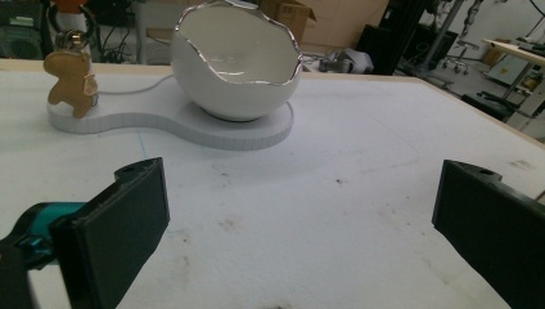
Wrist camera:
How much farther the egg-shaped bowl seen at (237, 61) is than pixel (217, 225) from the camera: 5 in.
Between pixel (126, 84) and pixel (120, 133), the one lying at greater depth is pixel (126, 84).
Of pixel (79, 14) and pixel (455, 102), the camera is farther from pixel (455, 102).
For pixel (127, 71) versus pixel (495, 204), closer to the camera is pixel (495, 204).
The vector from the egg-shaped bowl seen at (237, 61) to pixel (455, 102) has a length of 22 in.
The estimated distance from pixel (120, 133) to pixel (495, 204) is 11 in.
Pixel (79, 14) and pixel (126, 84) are 5 in apart.
